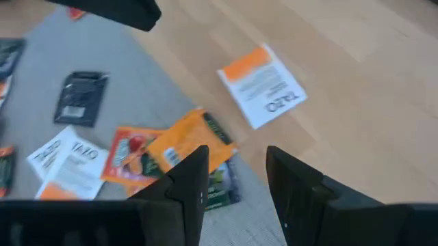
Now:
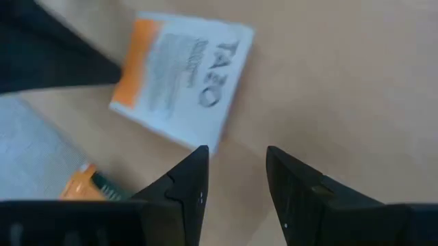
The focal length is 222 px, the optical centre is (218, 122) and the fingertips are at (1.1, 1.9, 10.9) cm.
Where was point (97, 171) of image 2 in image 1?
[205, 112]
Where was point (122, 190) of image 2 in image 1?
[222, 128]
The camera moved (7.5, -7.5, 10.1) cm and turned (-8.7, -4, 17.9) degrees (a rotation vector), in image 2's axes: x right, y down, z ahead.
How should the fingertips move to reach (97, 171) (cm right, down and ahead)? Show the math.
Same point in image 1: (205, 112)
Lens distortion: small
With the camera's turn undone = (205, 112) rotated by (8.7, 4, -17.9) degrees = (212, 80)
Parallax in x = 212 - 97 = 115 px
Pixels from centre = 212 - 218 = -6 px
Depth = (focal length · move right - pixels from centre · move ahead) / parallax = (222 · 7.5 - (-6) · 10.1) / 115 = (1665 - (-60.6)) / 115 = 1725.6 / 115 = 15.0 cm
Right of the camera = (x - centre x) · depth / focal length = (97 - 218) · 15.0 / 222 = -8.2 cm
Down from the camera = (y - centre y) · depth / focal length = (171 - 122) · 15.0 / 222 = 3.3 cm
From the fingertips = (right, down, depth) - fingertips = (-8.2, 3.3, 15.0) - (1.1, 1.9, 10.9) = (-9.3, 1.4, 4.1) cm
Between the fingers? no
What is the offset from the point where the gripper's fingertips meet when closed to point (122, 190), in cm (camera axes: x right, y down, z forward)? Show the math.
Same point in image 1: (222, 128)
Lens distortion: small
With the camera's turn undone = (222, 128) rotated by (8.7, 4, -17.9) degrees = (234, 91)
Parallax in x = 234 - 122 = 112 px
Pixels from centre = 234 - 218 = 16 px
Depth = (focal length · move right - pixels from centre · move ahead) / parallax = (222 · 7.5 - 16 · 10.1) / 112 = (1665 - 161.6) / 112 = 1503.4 / 112 = 13.4 cm
Right of the camera = (x - centre x) · depth / focal length = (122 - 218) · 13.4 / 222 = -5.8 cm
Down from the camera = (y - centre y) · depth / focal length = (190 - 122) · 13.4 / 222 = 4.1 cm
From the fingertips = (right, down, depth) - fingertips = (-5.8, 4.1, 13.4) - (1.1, 1.9, 10.9) = (-6.9, 2.2, 2.5) cm
Between the fingers? no
